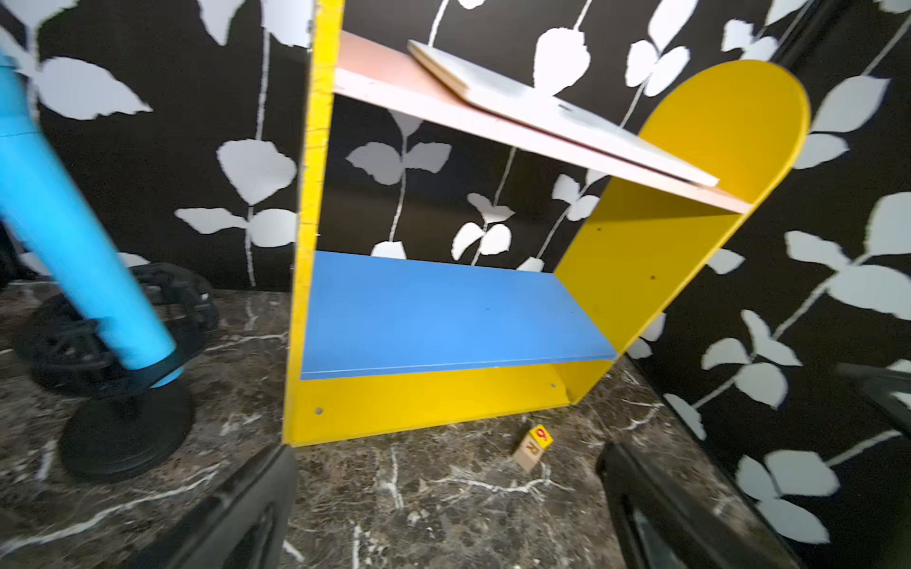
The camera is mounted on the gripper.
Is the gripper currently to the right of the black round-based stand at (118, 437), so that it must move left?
Yes
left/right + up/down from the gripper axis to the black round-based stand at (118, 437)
The gripper should go 34.4 cm left and 20.4 cm down.
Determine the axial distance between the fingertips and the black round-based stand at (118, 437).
16.4 cm more.
